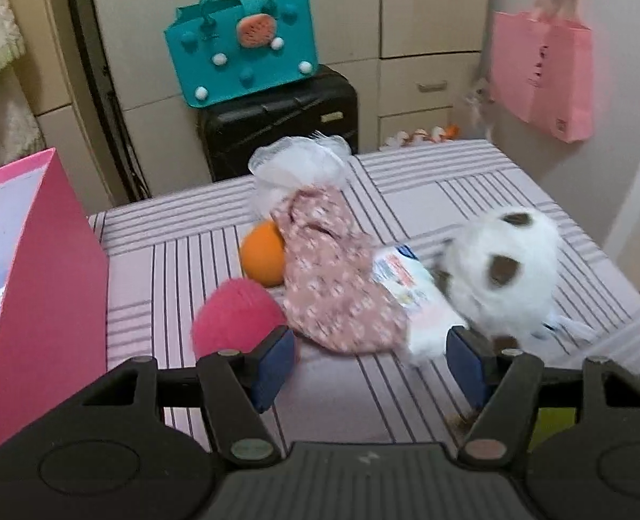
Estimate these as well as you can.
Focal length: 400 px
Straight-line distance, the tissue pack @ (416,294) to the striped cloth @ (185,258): 17.7 cm.
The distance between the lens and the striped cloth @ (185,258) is 30.0 cm.
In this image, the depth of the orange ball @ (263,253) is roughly 25.5 cm.
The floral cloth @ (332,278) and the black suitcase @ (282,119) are 66.8 cm apart.
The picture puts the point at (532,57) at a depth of 74.1 cm.
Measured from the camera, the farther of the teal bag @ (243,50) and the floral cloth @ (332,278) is the teal bag.
